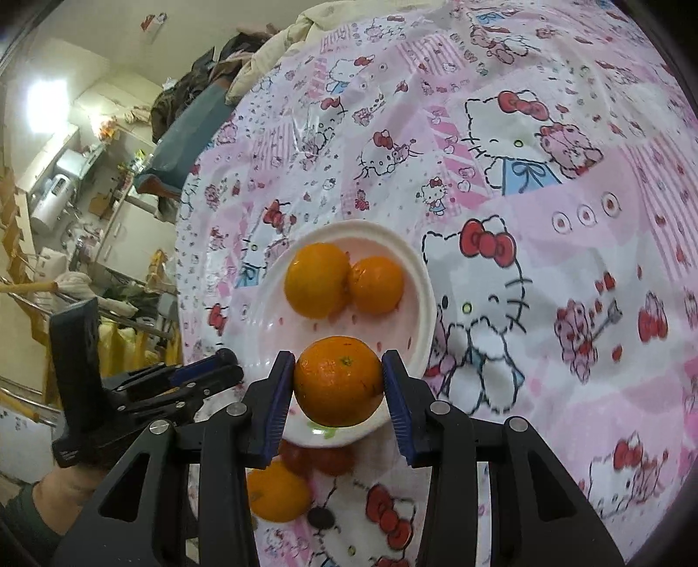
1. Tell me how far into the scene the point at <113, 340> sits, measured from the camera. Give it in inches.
50.8 in
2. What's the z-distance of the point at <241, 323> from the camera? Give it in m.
0.301 m
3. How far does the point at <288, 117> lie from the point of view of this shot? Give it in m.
0.422 m
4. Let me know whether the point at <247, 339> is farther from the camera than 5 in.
yes
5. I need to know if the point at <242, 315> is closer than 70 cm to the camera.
yes
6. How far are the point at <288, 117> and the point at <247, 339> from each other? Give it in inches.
15.9 in
